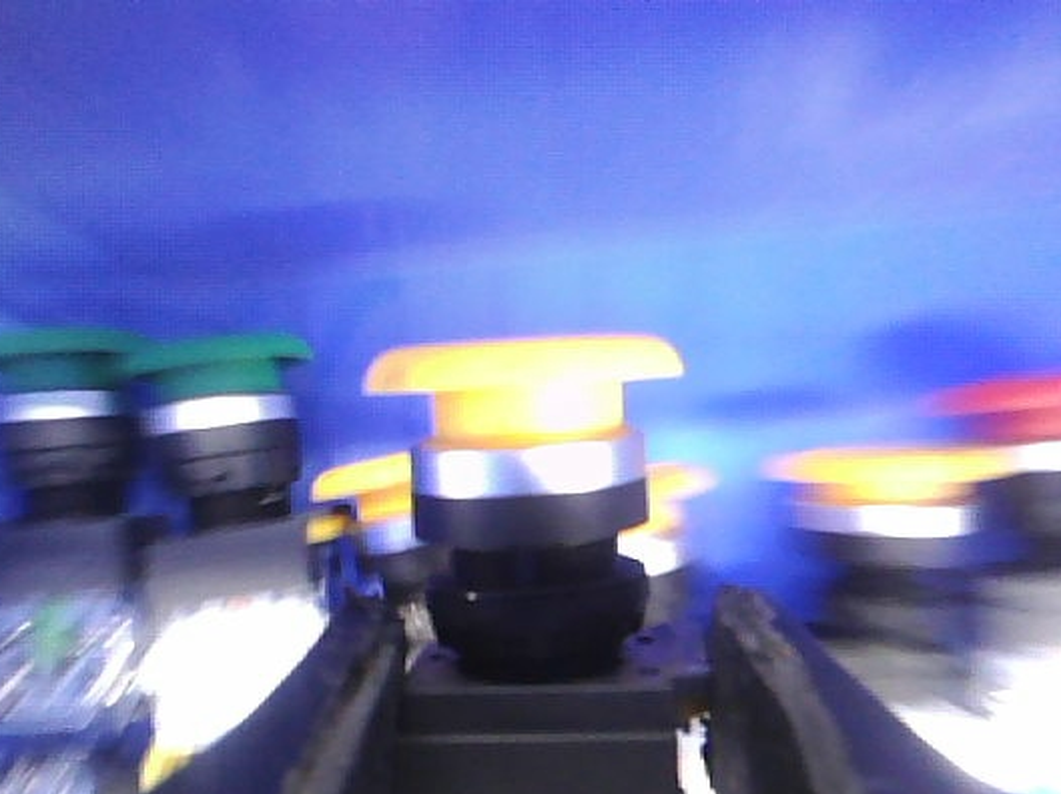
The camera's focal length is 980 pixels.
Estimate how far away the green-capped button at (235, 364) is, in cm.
20.1
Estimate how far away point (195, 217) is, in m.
0.184
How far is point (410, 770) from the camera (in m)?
0.110
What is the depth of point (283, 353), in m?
0.212
